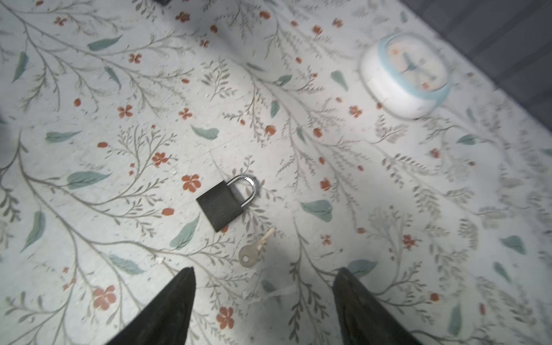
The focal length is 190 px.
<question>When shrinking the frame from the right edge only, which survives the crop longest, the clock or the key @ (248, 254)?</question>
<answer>the key</answer>
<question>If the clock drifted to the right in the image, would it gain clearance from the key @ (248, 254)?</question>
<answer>yes</answer>
